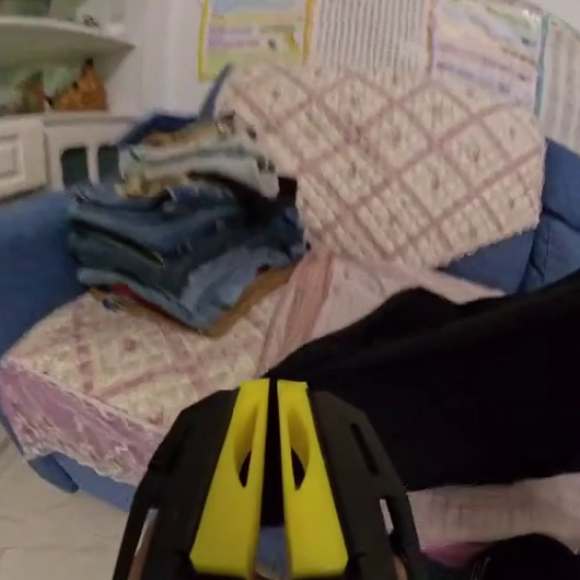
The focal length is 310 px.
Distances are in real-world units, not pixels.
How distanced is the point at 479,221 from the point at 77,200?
98.7 centimetres

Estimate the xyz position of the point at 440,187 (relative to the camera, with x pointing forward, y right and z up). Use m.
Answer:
(0.819, 0.416, 0.308)

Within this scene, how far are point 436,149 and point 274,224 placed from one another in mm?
530

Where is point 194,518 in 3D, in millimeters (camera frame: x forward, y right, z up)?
(55, -23, -51)

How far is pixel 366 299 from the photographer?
28.25 inches

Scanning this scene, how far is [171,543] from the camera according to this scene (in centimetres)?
4.9

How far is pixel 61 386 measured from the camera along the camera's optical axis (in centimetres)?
38.9

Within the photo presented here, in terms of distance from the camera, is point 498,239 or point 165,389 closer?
point 165,389

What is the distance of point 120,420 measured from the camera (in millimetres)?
361

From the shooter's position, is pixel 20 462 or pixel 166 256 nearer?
pixel 166 256

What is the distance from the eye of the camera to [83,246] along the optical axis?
1.759 feet

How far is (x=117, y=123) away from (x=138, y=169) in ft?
2.77

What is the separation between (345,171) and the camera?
0.87 meters

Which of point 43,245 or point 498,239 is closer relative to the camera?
point 43,245

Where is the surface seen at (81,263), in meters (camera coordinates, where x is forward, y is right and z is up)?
(0.592, -0.447, 0.085)

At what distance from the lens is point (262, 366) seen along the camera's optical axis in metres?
0.47

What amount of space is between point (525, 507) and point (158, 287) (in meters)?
0.66

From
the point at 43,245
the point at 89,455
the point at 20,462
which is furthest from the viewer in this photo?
the point at 20,462

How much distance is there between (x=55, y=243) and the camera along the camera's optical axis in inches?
21.13

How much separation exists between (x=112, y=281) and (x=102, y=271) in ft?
0.10

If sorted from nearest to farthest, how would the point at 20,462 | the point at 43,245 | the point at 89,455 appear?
the point at 89,455 < the point at 43,245 < the point at 20,462

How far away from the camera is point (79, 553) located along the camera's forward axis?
0.52 metres

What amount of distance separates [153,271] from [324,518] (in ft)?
1.65
